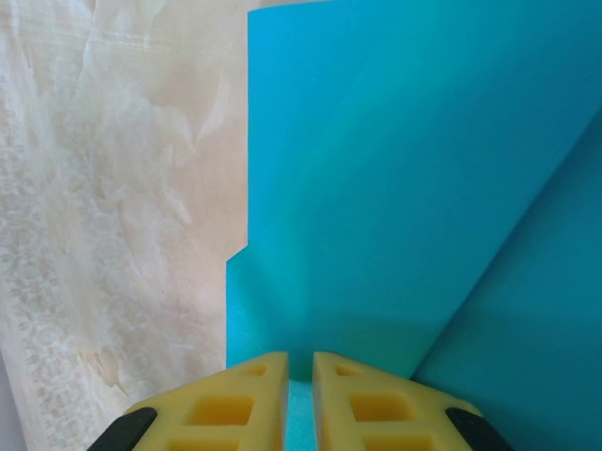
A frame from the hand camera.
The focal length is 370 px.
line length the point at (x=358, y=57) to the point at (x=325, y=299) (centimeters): 5.0
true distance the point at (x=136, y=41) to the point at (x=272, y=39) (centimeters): 6.7
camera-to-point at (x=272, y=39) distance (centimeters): 8.0
